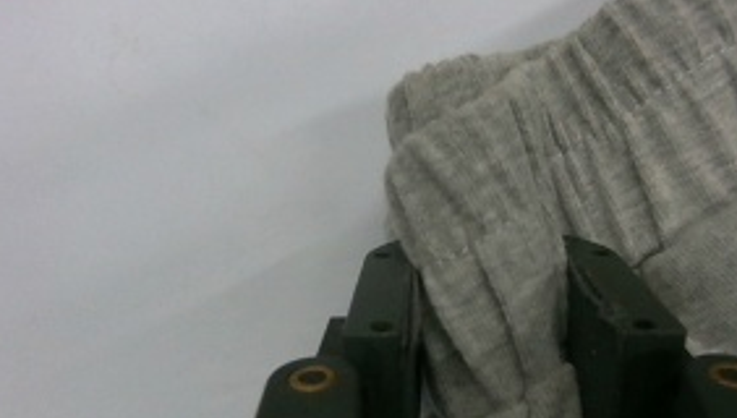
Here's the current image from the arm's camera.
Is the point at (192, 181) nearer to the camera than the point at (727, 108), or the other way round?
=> The point at (727, 108).
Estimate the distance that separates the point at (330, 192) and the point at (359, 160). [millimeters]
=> 11 mm.
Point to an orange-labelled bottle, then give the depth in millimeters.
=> Not visible.
